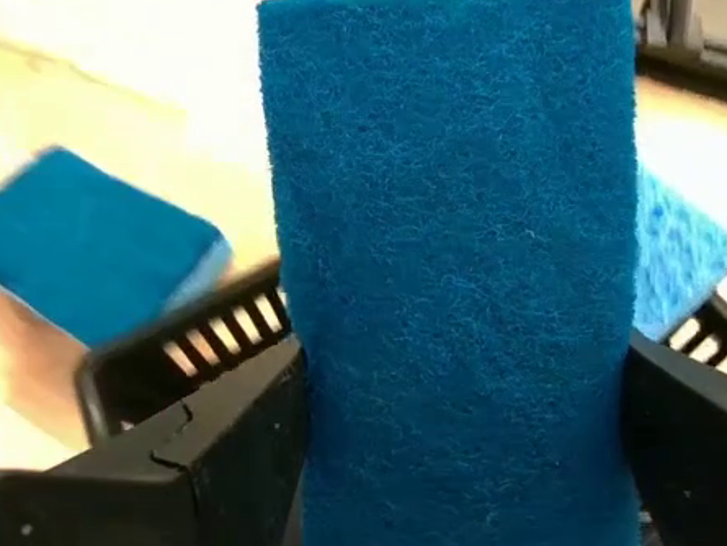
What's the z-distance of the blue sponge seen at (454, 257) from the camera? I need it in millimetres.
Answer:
82mm
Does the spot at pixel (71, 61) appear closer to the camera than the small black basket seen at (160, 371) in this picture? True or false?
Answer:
False
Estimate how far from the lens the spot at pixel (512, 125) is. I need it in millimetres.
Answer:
78mm
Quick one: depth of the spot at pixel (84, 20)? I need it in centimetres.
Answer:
33.3cm
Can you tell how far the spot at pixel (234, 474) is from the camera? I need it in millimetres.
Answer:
71mm
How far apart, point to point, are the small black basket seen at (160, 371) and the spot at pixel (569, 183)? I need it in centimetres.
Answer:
13.1cm
